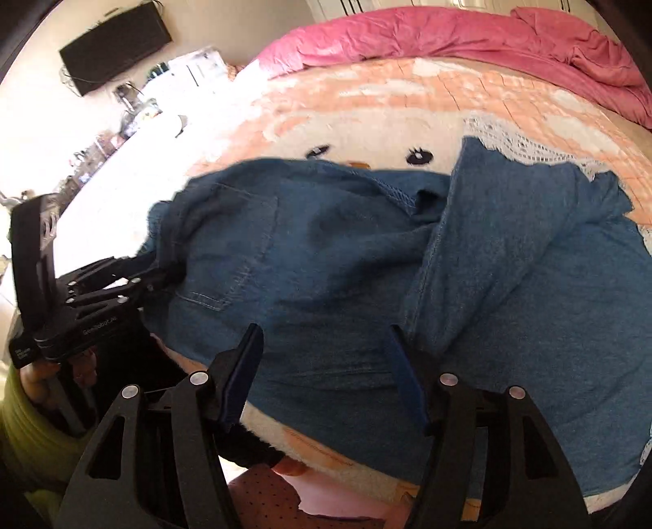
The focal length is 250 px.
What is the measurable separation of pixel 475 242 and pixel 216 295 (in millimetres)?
162

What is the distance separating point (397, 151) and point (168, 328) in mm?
256

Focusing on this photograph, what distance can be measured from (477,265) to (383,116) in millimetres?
255

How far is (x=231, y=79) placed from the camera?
1.257 meters

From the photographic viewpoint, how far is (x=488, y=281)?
0.107 meters

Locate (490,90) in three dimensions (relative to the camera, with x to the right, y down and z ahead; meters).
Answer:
(0.266, -0.285, 0.254)

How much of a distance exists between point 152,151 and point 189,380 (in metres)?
1.488

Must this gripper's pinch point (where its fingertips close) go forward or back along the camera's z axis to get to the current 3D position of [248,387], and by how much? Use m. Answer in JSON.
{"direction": "back", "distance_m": 0.042}

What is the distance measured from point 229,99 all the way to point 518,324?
0.953 metres

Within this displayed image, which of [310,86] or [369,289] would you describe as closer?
[369,289]

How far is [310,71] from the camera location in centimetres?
61.1

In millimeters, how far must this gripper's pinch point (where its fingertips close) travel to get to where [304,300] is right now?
23

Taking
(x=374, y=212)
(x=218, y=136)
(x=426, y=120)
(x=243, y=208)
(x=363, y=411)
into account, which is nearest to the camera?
(x=363, y=411)

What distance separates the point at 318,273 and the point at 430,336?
2.61 inches

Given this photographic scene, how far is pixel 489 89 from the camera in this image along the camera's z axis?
256 millimetres

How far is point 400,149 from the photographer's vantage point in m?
0.221

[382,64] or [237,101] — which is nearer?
[382,64]

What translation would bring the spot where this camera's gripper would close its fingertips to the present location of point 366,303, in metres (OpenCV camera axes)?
(0.021, -0.019, -0.003)

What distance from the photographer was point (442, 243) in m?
0.120

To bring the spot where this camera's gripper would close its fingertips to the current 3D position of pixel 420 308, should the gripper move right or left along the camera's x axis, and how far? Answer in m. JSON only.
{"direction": "right", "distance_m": 0.045}

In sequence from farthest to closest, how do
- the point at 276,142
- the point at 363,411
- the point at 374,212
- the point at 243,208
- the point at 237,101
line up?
the point at 237,101
the point at 276,142
the point at 243,208
the point at 374,212
the point at 363,411

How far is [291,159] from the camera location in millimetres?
192

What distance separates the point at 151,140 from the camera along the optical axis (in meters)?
1.005

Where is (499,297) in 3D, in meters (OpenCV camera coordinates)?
(0.090, 0.015, 0.104)

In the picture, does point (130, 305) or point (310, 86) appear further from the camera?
point (310, 86)

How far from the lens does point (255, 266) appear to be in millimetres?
153

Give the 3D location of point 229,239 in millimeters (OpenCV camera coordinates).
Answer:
(-68, -21, 170)
